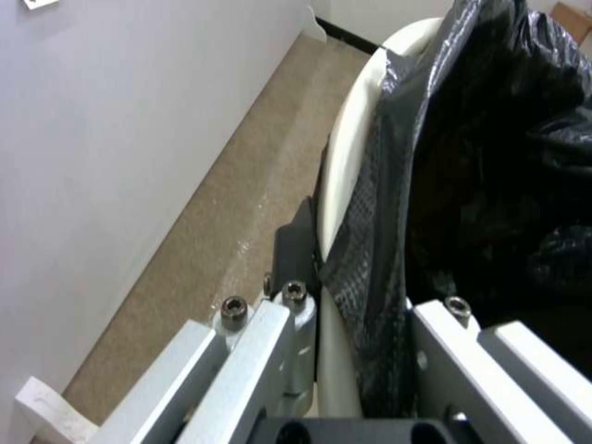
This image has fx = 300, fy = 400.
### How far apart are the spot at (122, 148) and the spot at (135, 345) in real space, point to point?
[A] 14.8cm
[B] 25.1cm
[B] 25.1cm

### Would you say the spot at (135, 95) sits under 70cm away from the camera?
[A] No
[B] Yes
[B] Yes

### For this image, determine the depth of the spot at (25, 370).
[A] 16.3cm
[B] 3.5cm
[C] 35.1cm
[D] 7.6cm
[C] 35.1cm

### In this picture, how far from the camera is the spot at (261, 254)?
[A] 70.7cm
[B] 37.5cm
[A] 70.7cm

